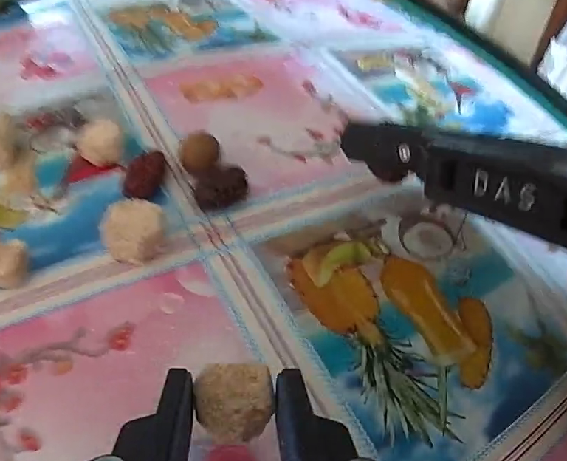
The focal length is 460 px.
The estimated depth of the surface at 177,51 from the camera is 0.310 meters.
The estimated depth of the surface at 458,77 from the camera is 0.358 meters.
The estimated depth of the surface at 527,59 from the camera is 1.209 meters.
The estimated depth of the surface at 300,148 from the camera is 0.252 meters.
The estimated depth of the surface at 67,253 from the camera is 0.182 meters.
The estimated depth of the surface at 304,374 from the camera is 0.163 meters.
